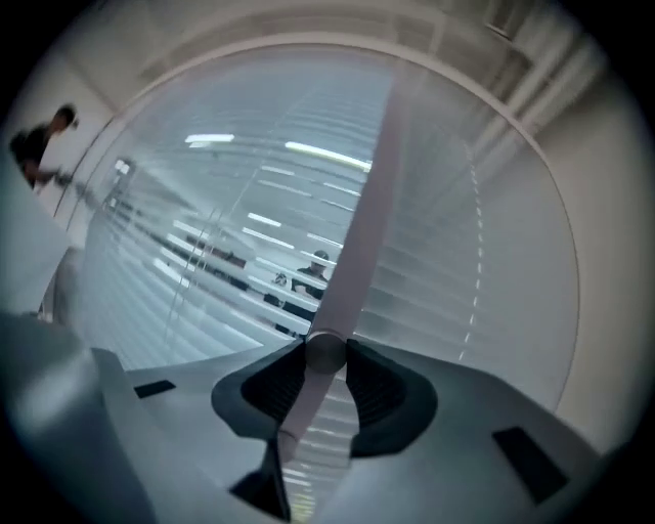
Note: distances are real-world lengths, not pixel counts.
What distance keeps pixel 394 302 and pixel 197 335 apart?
8.35 inches

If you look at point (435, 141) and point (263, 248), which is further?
point (435, 141)

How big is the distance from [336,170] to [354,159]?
34 millimetres

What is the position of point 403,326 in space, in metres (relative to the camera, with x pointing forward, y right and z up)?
(0.139, 0.076, -0.066)

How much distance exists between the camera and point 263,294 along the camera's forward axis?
144 millimetres

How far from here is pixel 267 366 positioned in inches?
2.54

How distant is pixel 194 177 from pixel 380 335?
31.1cm

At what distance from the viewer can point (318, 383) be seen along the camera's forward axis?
0.333ft

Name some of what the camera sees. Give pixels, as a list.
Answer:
- beaded cord (479, 252)

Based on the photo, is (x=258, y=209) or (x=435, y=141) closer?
(x=258, y=209)

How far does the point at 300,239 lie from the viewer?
6.21 inches

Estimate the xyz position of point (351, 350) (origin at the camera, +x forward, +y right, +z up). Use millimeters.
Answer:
(93, 16, -60)

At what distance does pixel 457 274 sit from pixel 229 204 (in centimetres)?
28.8

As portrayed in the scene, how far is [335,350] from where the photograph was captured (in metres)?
0.10

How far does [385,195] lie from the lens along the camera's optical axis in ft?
0.45

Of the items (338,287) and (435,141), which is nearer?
(338,287)

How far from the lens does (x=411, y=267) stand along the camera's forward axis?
0.15 metres

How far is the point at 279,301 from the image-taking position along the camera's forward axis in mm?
144
